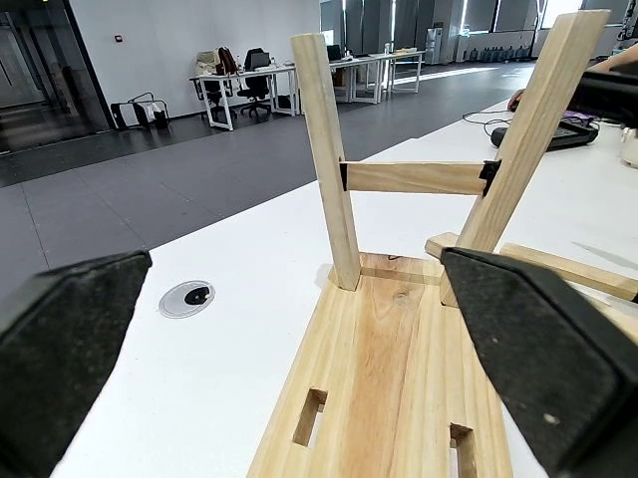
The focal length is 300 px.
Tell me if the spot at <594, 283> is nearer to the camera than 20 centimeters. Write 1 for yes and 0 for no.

0

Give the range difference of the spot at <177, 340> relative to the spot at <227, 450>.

9.4 centimeters.

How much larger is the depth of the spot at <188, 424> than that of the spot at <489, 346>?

15.4 centimeters.

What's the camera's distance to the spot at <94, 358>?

7.2 centimeters.

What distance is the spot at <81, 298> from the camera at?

6.8 centimeters.

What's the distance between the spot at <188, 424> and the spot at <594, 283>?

39.7 centimeters.

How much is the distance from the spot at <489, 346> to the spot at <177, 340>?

30.1 centimeters.

